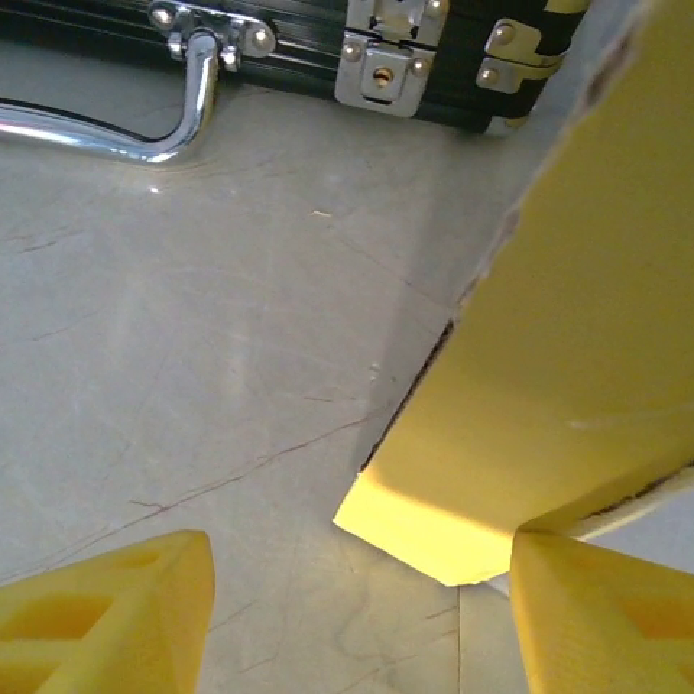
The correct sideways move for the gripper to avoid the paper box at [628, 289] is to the left.
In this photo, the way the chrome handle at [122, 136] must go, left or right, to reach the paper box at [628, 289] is right.
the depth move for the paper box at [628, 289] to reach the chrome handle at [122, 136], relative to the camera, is farther
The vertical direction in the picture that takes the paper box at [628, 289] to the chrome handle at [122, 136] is up.
